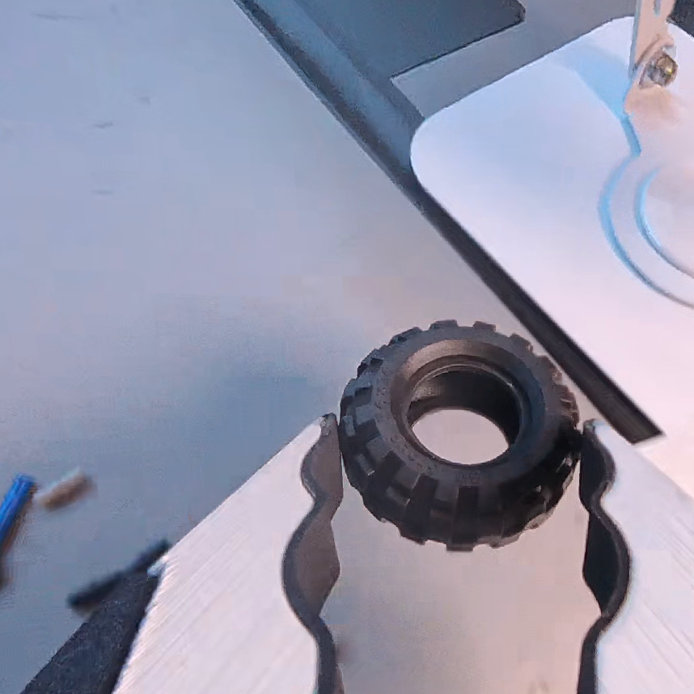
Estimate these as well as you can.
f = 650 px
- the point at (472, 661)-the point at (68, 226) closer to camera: The point at (472, 661).
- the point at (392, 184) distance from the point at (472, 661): 19 centimetres.
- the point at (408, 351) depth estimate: 15 centimetres.
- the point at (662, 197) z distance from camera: 27 centimetres.
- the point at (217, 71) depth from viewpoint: 33 centimetres.
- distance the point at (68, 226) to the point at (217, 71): 10 centimetres.
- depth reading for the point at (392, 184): 29 centimetres.
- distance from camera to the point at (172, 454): 23 centimetres.
